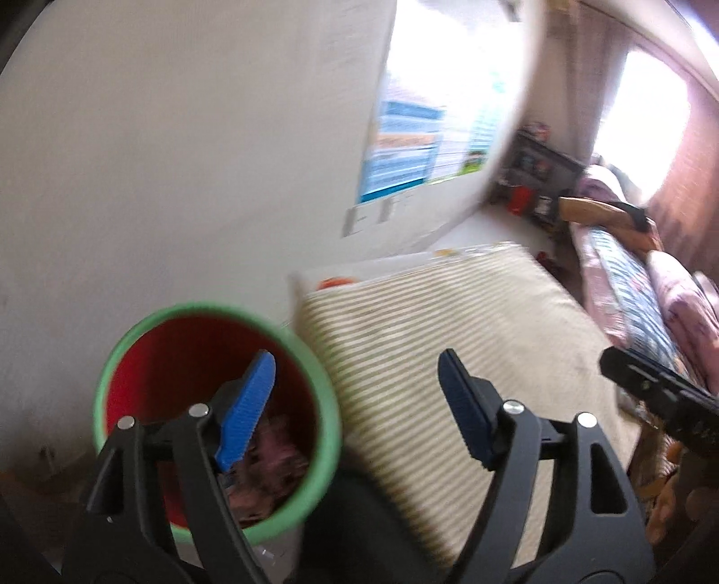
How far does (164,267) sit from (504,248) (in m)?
0.695

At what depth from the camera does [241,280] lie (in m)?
0.537

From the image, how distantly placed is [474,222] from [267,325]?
183.3 centimetres

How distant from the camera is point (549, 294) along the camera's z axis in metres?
0.481

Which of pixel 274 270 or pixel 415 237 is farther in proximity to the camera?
pixel 415 237

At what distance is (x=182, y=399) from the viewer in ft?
0.999

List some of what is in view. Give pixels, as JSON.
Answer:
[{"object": "beige checked cloth", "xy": [450, 342]}]

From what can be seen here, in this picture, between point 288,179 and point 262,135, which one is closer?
point 262,135

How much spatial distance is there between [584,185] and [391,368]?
2229mm

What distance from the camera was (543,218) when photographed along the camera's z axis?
6.740ft

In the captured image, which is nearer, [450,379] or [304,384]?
[450,379]

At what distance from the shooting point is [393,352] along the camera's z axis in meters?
0.316

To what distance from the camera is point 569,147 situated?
5.833 ft

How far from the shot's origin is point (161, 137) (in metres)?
0.258

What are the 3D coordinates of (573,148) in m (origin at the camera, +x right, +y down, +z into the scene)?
(2.000, -1.246, 1.751)

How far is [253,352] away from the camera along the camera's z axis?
30.7 centimetres

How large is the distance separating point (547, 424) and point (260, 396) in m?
0.102

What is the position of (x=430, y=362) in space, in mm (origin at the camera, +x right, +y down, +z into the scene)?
(87, 96, 316)
